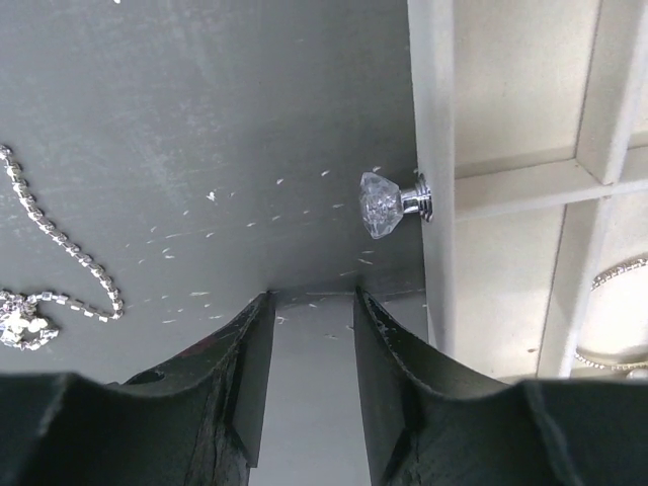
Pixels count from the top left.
Checking: how far is the surface at (44, 304) from the surface at (277, 92)? Measure in inches.
About 4.7 in.
What's the straight distance from the surface at (41, 263) over to the surface at (400, 137)? Measure in inches.
About 5.0 in.
What's the depth to the surface at (17, 61)? Measure in inches.
About 4.0 in.
Does the surface at (262, 199) lie beyond 2.5 in of the camera?
Yes.
At what distance from the camera does the surface at (27, 45) appear? Measure in inches.
About 3.9 in.
please estimate depth for the surface at (41, 263)
Measure in inches.
About 5.4 in.
Compare the depth of the surface at (44, 304) and the surface at (400, 137); which is closer to the camera?
The surface at (400, 137).
